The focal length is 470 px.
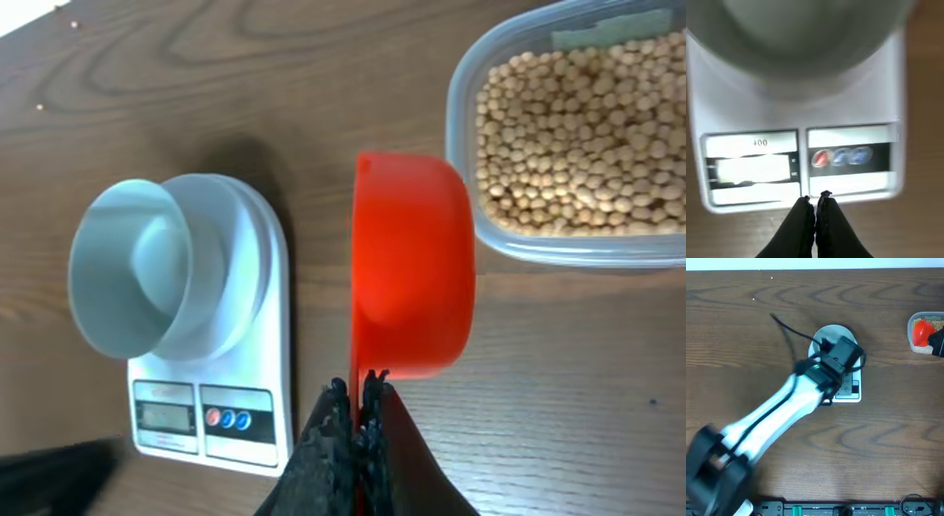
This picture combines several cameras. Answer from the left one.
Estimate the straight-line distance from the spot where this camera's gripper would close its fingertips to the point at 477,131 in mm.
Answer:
182

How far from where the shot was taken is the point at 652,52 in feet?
0.684

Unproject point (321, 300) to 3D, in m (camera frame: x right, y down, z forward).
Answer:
(-0.015, 0.030, 0.333)

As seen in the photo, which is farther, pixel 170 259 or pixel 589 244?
pixel 170 259

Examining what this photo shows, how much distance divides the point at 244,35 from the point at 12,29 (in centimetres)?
37.6

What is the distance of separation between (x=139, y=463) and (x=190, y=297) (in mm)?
210

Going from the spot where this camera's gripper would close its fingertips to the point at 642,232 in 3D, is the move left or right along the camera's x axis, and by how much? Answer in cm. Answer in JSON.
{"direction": "right", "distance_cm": 13.3}

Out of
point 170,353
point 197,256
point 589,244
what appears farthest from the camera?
point 170,353

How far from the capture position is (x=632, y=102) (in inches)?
8.19

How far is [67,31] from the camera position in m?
0.508

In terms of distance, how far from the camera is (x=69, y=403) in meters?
0.450

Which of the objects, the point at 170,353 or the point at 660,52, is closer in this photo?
the point at 660,52

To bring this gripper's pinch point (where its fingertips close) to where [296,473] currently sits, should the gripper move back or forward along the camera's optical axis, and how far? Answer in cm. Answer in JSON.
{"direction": "back", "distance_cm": 3.0}

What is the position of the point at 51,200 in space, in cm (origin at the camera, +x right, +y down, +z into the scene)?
(-31.3, -6.2, 49.4)

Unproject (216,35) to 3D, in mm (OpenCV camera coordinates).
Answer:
(-111, -195, 404)

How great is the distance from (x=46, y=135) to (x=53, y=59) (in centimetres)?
8.7

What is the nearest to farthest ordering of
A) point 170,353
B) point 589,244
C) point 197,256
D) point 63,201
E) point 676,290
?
1. point 589,244
2. point 676,290
3. point 197,256
4. point 170,353
5. point 63,201

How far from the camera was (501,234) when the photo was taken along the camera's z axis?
0.704ft

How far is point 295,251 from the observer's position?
34.7 centimetres

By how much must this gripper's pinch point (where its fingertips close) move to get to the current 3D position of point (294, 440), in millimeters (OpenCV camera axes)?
(-36, 97, 240)

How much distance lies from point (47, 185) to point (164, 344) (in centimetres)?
32.1

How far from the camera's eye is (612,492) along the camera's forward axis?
0.799 ft

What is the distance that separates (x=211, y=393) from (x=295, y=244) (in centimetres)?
12.7

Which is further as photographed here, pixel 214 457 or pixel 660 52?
pixel 214 457

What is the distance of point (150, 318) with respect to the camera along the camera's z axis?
0.350 meters

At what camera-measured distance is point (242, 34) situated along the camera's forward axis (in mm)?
390

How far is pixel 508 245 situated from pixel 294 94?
22.3 centimetres
